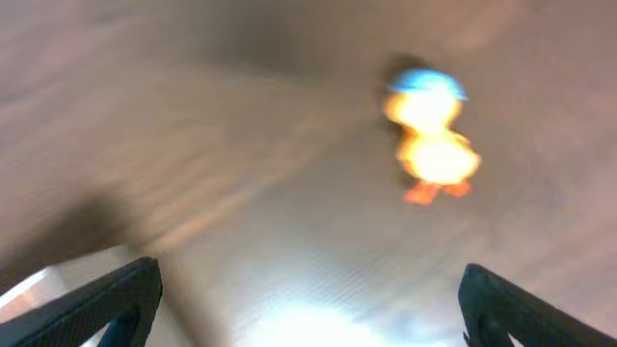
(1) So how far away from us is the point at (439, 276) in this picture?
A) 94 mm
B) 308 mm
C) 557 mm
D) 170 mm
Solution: B) 308 mm
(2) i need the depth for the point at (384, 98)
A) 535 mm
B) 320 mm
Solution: B) 320 mm
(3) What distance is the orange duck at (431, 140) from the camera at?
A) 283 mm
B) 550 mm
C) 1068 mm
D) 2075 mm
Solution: A) 283 mm
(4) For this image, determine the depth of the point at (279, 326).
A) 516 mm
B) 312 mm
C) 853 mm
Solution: B) 312 mm
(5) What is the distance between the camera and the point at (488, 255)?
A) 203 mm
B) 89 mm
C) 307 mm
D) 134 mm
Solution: C) 307 mm
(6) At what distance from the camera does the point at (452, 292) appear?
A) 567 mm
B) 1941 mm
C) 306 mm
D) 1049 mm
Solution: C) 306 mm
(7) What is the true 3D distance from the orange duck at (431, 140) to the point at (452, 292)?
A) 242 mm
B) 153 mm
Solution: B) 153 mm
